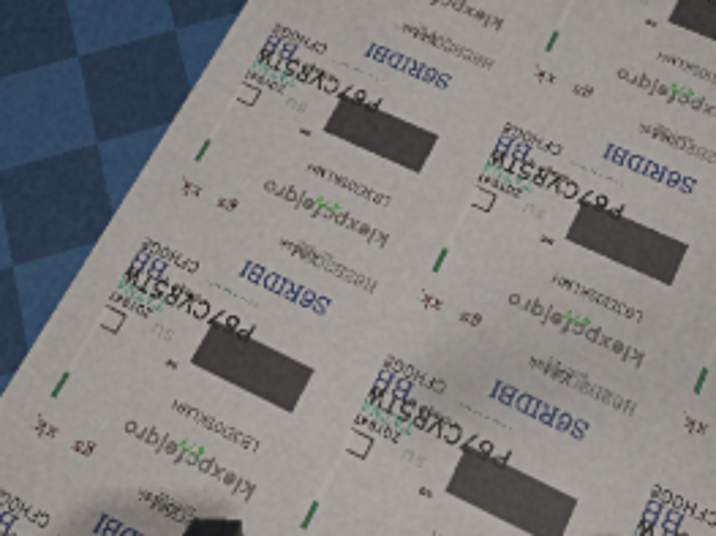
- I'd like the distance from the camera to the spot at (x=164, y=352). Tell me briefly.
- Measured from the camera, the spot at (x=164, y=352) is 0.190 metres away.
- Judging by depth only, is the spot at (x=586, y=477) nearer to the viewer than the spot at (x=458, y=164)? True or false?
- True
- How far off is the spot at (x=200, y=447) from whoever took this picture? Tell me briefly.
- From the viewpoint of this photo, the spot at (x=200, y=447) is 0.182 metres away.
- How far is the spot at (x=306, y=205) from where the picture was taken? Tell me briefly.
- Along the camera's viewing axis, the spot at (x=306, y=205) is 0.199 metres out.
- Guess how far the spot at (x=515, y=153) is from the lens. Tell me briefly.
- From the viewpoint of this photo, the spot at (x=515, y=153) is 0.198 metres away.
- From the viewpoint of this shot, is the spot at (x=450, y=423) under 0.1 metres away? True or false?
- False
